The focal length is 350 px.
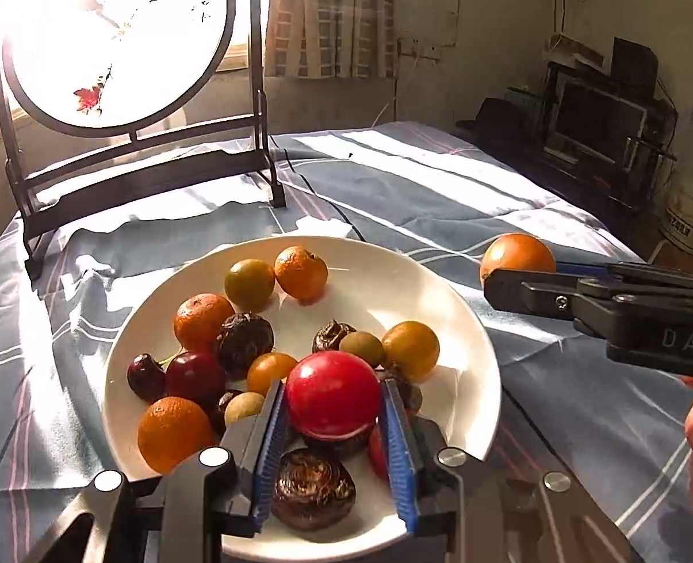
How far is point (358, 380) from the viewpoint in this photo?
0.108m

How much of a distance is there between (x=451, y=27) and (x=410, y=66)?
28.0 cm

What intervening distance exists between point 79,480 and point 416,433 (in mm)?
215

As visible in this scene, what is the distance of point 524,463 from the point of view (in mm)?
185

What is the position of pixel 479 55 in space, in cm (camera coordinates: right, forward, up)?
(56.7, 120.2, 96.3)

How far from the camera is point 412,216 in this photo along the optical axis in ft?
1.415

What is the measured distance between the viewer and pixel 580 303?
10.6 cm

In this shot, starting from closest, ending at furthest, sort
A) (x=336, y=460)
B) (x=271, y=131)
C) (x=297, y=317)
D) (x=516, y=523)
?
1. (x=516, y=523)
2. (x=336, y=460)
3. (x=297, y=317)
4. (x=271, y=131)

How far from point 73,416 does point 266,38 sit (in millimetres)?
1008

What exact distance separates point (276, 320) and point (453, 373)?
13.8 centimetres

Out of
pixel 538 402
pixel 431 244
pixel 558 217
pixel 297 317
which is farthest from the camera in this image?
pixel 558 217

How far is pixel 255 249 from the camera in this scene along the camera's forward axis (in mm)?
299

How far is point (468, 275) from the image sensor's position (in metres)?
0.338

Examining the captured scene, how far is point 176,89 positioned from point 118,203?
16.8 centimetres

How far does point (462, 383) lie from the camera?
219 millimetres

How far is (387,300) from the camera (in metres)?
0.287

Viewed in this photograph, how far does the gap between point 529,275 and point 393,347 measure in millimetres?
102

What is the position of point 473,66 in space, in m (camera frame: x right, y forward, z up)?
(0.540, 1.226, 0.912)

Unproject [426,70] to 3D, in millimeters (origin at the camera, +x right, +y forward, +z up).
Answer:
(315, 1177, 823)

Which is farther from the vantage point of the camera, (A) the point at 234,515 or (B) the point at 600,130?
(B) the point at 600,130

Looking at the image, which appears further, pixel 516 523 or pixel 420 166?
pixel 420 166

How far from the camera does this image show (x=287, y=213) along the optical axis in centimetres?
43.6

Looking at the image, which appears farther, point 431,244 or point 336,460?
point 431,244
